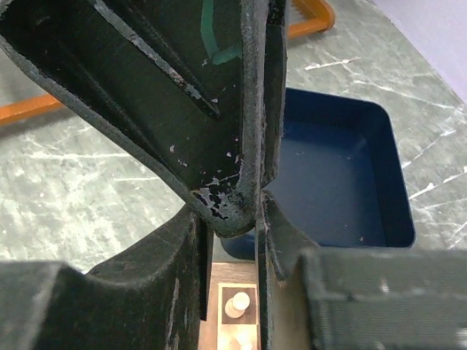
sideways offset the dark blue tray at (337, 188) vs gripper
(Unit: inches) 4.1 in to the right.
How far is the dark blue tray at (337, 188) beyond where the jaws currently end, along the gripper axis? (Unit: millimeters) Roughly 176 mm.
